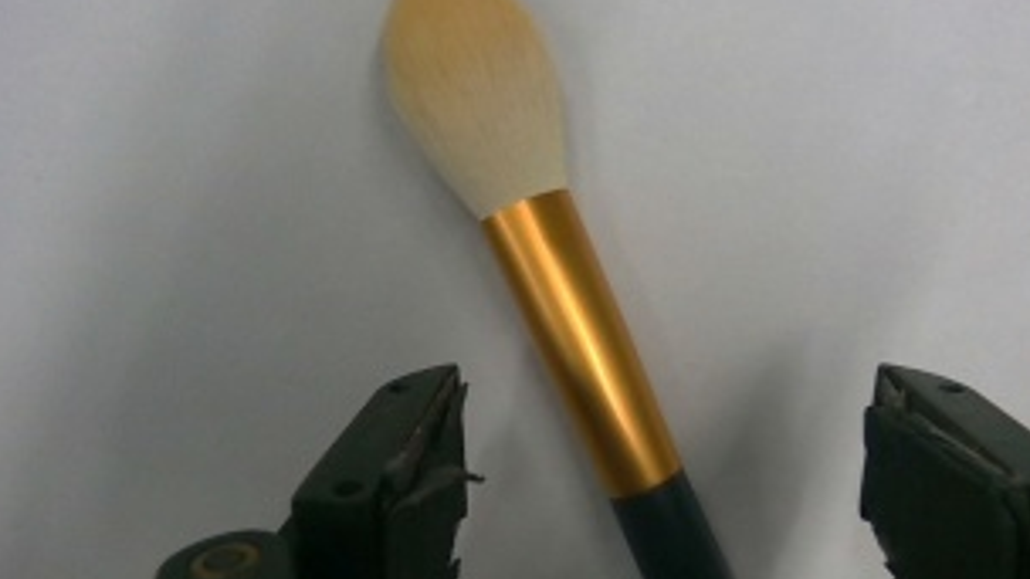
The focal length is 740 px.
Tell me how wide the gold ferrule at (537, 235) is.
Probably around 1.3 cm.
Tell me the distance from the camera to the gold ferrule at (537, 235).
Its depth is about 10.6 cm.
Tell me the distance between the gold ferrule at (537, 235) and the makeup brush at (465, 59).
About 2.6 cm apart.
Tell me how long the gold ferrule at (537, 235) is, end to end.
That's around 4.6 cm.
